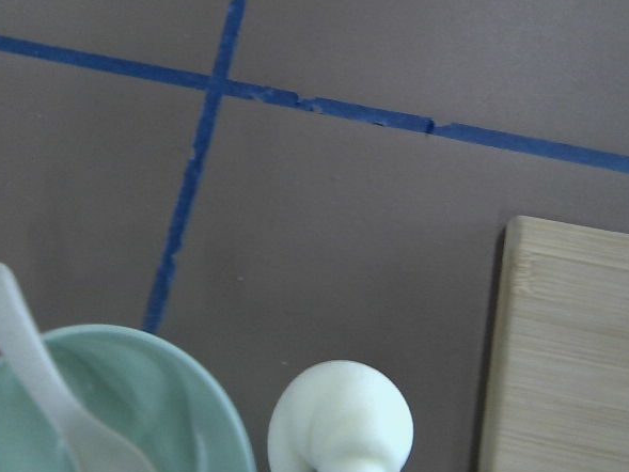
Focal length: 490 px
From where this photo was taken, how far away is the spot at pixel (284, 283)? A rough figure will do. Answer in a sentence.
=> It's roughly 269 millimetres from the lens.
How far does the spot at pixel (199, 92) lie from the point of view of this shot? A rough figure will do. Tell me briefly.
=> About 291 millimetres.
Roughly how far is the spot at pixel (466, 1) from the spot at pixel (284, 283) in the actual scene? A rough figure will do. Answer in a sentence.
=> They're about 202 millimetres apart.
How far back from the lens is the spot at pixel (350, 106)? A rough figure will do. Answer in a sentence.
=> The spot at pixel (350, 106) sits about 286 millimetres away.
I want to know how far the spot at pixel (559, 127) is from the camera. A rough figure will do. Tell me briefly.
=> Maybe 280 millimetres.
